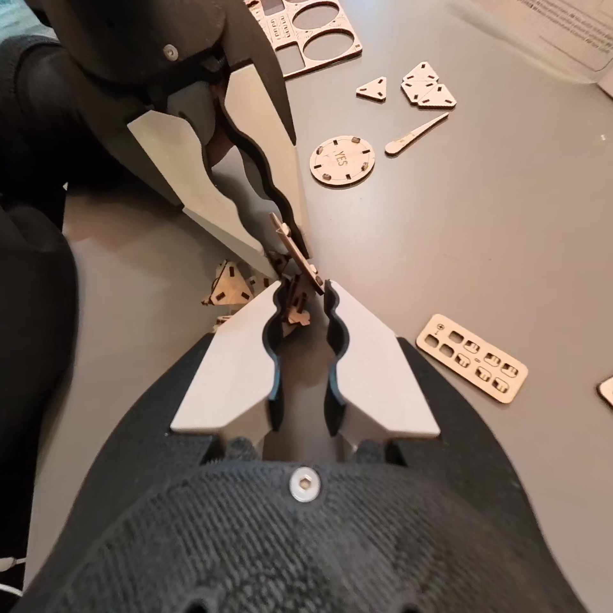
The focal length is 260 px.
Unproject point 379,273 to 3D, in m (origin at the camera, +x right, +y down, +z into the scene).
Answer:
(0.050, -0.022, 0.174)

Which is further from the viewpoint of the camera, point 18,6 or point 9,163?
point 18,6

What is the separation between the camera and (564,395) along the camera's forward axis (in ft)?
0.44

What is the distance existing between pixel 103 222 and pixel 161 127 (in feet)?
0.54

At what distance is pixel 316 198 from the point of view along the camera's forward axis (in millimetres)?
205

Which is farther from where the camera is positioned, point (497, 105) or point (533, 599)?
point (497, 105)

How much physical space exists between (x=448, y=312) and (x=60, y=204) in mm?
375

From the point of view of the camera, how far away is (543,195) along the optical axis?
17.3 centimetres

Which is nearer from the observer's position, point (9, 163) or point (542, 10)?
point (542, 10)

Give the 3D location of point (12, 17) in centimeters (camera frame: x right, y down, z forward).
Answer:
(-267.5, -262.8, 233.8)

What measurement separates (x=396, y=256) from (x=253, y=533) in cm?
16.7

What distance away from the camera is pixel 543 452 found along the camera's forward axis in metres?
0.13

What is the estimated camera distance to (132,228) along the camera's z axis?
0.746 feet

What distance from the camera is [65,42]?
0.342 ft

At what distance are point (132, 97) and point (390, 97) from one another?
211 millimetres

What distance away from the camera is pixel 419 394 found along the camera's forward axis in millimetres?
72

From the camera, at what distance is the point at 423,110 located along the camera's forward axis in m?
0.22

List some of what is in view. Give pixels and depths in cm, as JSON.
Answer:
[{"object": "wooden disc", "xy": [342, 162], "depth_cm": 21.0}]
